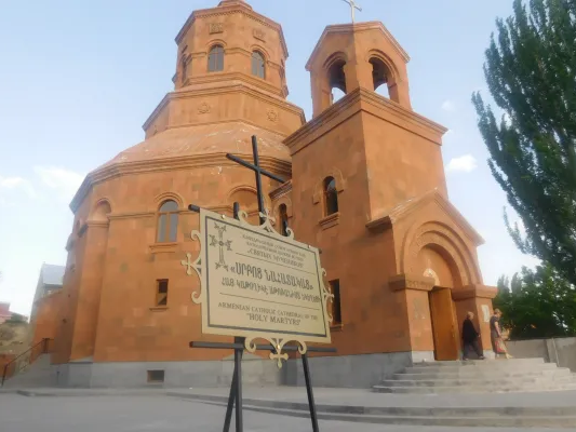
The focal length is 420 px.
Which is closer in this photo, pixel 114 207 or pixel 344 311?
pixel 344 311

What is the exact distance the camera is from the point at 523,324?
24.5m

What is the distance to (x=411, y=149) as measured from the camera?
44.8 ft

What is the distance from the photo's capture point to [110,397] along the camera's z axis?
1196 cm

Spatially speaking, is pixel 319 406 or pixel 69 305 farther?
pixel 69 305

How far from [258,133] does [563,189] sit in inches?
477

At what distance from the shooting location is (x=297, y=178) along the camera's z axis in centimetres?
1476

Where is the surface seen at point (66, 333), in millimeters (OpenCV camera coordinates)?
(-8401, 4450, 16381)

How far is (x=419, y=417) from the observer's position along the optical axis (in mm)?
6103

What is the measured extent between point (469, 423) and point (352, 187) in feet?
25.0

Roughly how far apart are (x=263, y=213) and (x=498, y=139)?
13644mm

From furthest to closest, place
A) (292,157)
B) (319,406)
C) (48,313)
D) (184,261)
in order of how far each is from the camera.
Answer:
1. (48,313)
2. (292,157)
3. (319,406)
4. (184,261)

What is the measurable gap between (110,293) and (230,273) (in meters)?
12.9

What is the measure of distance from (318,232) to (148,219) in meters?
6.85

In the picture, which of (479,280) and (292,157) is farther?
(292,157)

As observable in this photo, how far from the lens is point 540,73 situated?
14.3m

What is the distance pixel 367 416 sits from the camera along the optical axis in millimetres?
6510

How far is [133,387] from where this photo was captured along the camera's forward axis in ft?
46.3

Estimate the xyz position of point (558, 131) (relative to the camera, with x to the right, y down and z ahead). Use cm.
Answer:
(904, -284, 1395)

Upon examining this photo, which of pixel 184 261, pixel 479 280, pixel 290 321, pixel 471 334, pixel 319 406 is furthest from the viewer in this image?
pixel 479 280

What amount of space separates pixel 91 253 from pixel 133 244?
196 centimetres

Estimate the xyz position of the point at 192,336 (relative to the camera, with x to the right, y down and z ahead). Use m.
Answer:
(-3.20, 4.06, 14.41)

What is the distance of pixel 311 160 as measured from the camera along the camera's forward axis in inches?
562
